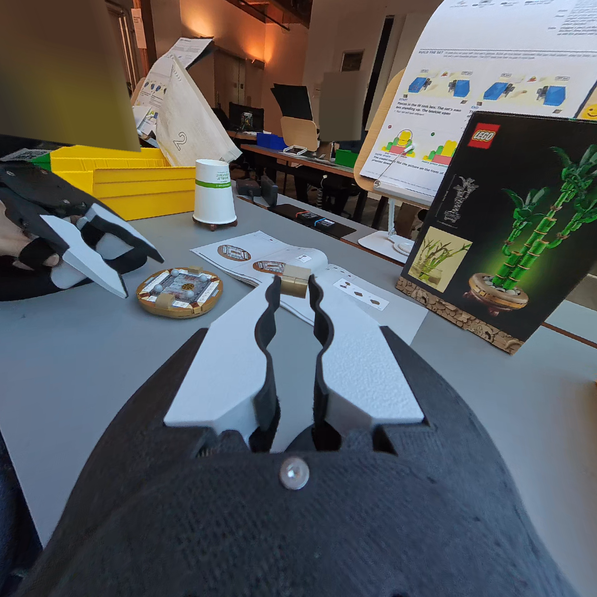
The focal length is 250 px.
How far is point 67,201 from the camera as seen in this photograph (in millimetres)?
272

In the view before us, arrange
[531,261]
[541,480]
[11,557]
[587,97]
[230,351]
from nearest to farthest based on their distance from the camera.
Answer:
[230,351] < [11,557] < [541,480] < [531,261] < [587,97]

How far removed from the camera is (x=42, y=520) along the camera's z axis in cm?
15.1

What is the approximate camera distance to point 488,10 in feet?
1.394

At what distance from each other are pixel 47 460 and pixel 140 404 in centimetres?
19.0

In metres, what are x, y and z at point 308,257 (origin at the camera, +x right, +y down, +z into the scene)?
(0.018, -0.075, 0.460)

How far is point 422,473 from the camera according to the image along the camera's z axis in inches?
1.97

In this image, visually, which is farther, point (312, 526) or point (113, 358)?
point (113, 358)

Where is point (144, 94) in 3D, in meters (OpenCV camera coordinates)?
(-0.650, -0.859, 1.054)

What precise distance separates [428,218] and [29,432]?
1.629 ft

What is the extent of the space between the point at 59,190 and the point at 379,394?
37.7cm

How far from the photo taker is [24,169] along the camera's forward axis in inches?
9.97

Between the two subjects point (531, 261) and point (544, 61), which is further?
point (544, 61)

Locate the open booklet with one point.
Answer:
(290, 258)

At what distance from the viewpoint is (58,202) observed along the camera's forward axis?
25.9 cm

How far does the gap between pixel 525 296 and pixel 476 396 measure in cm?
14.9

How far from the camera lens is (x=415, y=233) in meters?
3.079

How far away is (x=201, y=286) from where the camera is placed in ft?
1.090
